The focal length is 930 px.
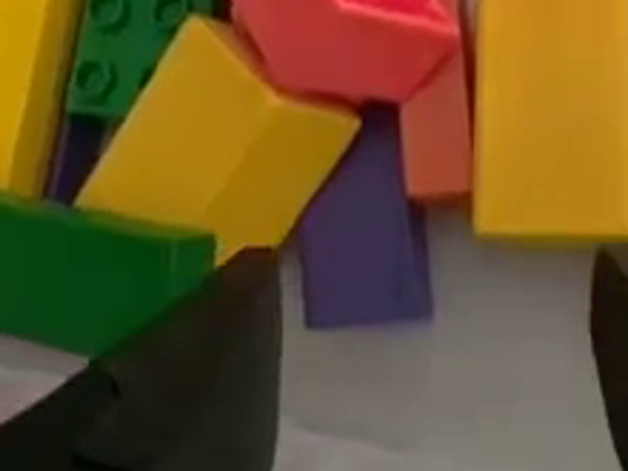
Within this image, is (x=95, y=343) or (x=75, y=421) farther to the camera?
(x=95, y=343)

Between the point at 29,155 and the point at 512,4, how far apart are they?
0.348 feet

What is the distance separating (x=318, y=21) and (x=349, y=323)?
0.210ft

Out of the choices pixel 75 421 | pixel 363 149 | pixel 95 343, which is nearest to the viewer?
pixel 75 421

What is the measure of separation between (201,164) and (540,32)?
6.7cm

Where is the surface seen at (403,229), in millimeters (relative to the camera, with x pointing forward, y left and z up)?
(191, -18, 1)

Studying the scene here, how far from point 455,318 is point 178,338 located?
12.9cm

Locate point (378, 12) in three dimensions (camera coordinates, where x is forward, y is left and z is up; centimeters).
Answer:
(16.3, -1.1, 3.9)

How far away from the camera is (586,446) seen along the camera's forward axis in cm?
19.4

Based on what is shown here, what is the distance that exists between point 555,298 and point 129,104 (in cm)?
10.0

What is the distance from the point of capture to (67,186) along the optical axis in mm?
212

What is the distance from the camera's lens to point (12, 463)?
0.06 meters

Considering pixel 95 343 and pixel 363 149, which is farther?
pixel 363 149

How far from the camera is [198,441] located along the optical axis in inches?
2.79

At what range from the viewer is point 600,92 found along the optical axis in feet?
0.55

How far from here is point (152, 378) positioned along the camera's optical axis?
75 millimetres

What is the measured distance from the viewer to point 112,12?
208mm

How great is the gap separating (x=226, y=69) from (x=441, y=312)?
7.2 cm

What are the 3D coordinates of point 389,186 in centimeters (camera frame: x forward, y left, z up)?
(19.1, -1.5, 1.0)

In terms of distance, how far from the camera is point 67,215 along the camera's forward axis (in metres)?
0.17

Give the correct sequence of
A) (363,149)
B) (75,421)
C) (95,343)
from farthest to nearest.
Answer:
(363,149) > (95,343) > (75,421)

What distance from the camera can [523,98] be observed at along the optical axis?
0.17 metres
